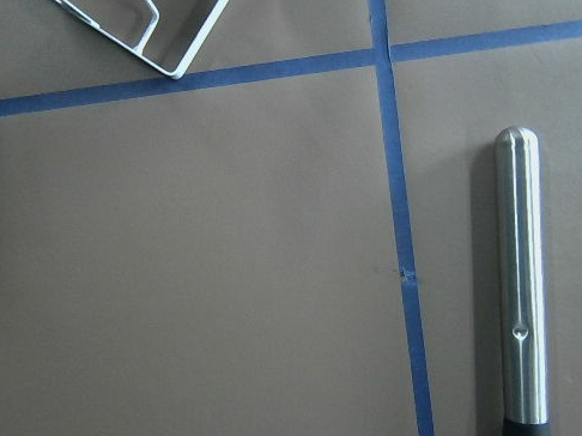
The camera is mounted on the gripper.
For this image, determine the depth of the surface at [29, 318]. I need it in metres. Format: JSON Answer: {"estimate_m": 0.336}
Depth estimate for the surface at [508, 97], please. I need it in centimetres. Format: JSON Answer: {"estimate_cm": 33.3}
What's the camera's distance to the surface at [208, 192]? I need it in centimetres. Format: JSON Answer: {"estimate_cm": 33.3}
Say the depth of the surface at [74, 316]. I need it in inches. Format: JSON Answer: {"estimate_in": 13.3}
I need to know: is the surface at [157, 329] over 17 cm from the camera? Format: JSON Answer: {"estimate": true}
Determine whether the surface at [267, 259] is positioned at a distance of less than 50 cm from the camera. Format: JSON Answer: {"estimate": true}
